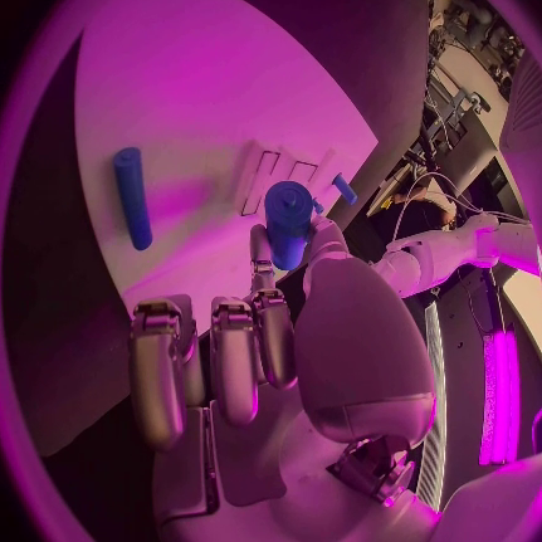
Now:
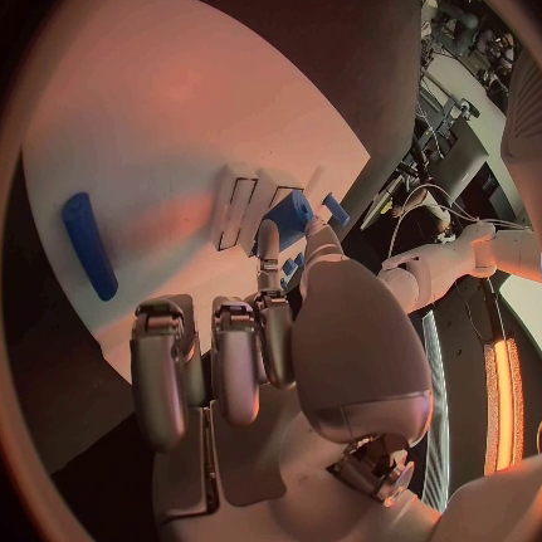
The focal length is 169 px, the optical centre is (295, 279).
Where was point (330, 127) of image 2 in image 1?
[341, 112]
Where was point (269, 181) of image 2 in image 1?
[289, 156]
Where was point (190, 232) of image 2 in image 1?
[218, 196]
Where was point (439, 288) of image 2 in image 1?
[441, 273]
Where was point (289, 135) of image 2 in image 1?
[307, 117]
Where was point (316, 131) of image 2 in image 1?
[329, 115]
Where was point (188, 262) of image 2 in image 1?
[212, 225]
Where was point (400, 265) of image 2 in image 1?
[404, 249]
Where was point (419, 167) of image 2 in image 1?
[427, 156]
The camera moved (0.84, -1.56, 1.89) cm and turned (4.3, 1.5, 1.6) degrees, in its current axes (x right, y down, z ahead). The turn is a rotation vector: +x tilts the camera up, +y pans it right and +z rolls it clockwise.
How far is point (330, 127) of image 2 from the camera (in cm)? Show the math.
Match in image 1: (341, 112)
Lens distortion: too large to triangulate
Depth ≈ 14.0 cm
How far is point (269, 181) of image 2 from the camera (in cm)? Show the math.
Match in image 1: (289, 156)
Lens distortion: too large to triangulate
Depth ≈ 11.6 cm
